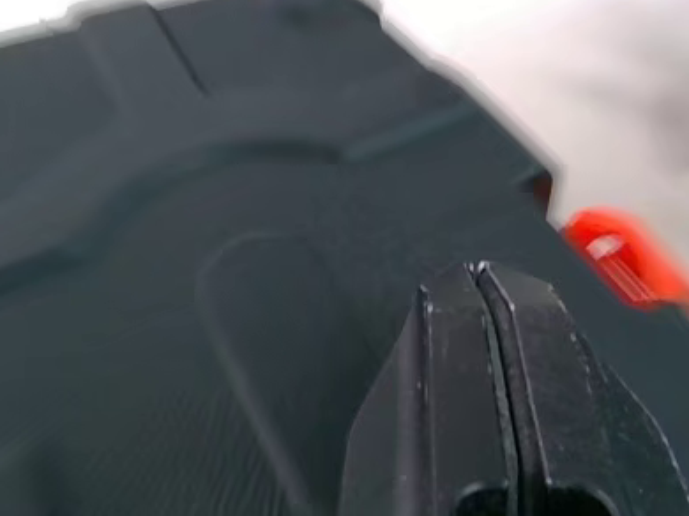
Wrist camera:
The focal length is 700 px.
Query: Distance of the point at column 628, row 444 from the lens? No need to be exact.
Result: about 6 centimetres
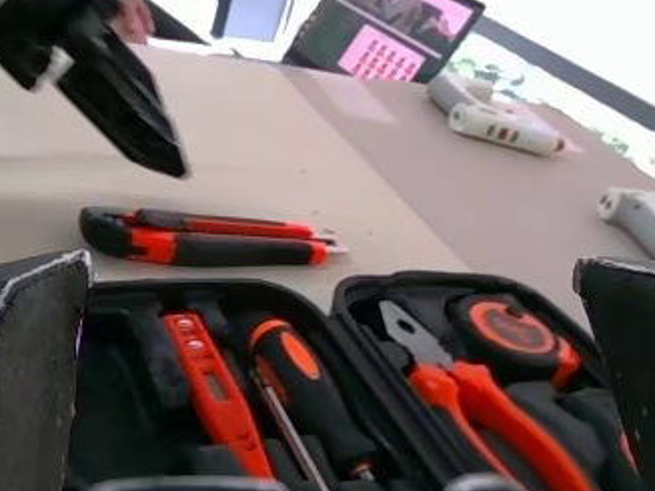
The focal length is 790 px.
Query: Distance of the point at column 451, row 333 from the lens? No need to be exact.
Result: about 39 centimetres
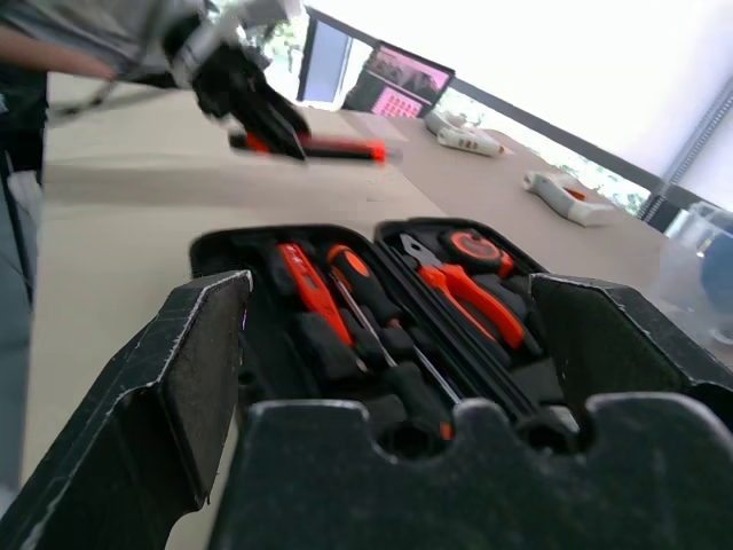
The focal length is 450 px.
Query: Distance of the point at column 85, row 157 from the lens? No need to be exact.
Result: about 40 centimetres
